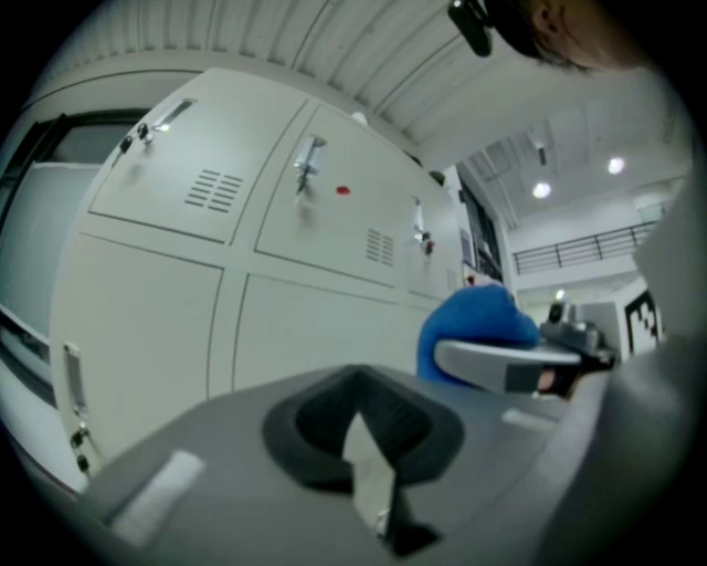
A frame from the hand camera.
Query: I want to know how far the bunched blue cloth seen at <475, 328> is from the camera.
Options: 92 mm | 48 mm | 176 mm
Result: 92 mm
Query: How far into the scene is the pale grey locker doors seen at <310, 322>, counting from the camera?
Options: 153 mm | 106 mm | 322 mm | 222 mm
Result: 222 mm
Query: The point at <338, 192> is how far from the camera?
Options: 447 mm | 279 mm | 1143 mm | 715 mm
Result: 279 mm
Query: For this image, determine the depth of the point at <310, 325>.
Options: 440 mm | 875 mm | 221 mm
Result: 221 mm
